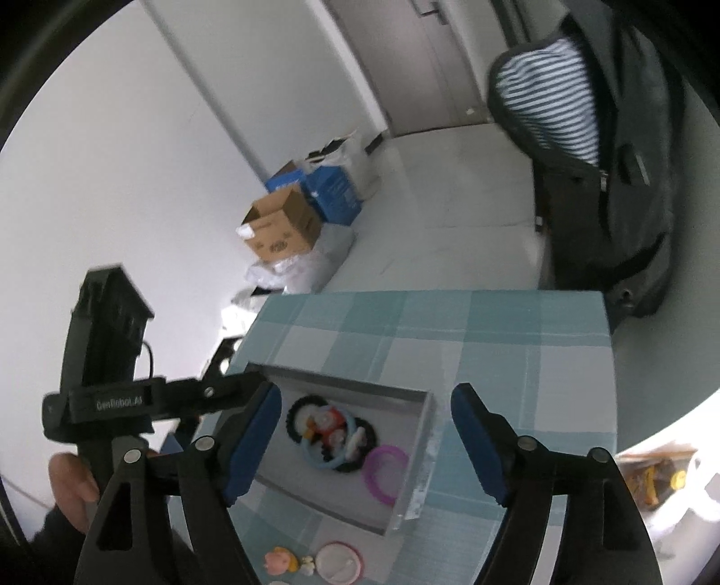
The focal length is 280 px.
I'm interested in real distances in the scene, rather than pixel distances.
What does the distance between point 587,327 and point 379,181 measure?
153.1 cm

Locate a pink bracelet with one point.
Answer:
[386, 468]

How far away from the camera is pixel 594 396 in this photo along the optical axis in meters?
0.156

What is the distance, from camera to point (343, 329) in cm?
31.9

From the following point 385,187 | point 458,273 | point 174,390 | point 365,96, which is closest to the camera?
point 174,390

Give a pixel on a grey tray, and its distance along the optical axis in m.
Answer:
[423,432], 0.153 m

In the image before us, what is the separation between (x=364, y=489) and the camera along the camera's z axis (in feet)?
0.633

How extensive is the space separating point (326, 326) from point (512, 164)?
1.417 m

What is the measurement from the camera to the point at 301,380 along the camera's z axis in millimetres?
241

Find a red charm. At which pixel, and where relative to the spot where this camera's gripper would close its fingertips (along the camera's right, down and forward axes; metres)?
(328, 421), offset (-0.034, 0.056, 0.090)

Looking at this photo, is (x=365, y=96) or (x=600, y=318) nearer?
(x=600, y=318)

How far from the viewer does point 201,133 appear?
0.821 metres

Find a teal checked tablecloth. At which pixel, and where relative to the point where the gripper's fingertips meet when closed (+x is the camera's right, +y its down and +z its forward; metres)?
(495, 333), offset (0.116, -0.017, 0.107)

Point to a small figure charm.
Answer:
(279,560)

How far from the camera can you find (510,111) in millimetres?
162

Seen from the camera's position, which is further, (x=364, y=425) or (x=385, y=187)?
(x=385, y=187)

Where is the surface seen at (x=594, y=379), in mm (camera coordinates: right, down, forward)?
(183, 54, 164)

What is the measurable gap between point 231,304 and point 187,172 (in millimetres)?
585

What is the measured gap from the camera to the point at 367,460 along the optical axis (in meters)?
0.191

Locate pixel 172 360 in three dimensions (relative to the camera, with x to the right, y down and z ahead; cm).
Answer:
(-75.5, 18.5, 86.8)

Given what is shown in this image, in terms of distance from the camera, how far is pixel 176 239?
84.5 centimetres

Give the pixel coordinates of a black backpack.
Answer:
[607,157]

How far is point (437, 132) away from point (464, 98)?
38.3 cm
